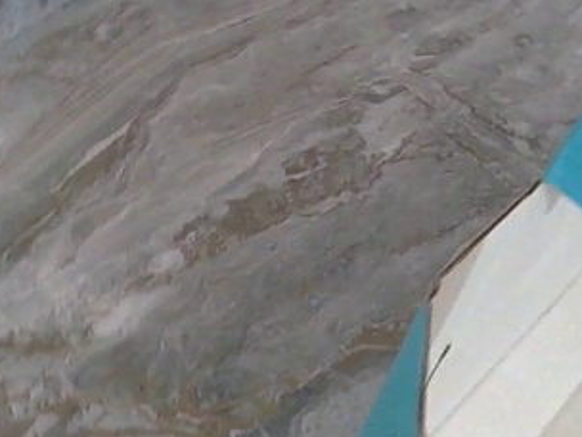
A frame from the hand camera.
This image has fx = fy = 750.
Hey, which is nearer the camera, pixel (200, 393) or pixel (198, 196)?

Pixel (200, 393), it seems.

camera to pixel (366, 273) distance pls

That's 34.0 cm.

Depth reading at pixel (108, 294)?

About 33.8 cm from the camera.

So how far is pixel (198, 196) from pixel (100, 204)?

Roughly 4.9 cm.

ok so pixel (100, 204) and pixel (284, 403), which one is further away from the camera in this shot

Pixel (100, 204), I'd say.

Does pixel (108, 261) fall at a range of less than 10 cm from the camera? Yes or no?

no

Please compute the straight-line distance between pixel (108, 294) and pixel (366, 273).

It comes to 11.6 cm.

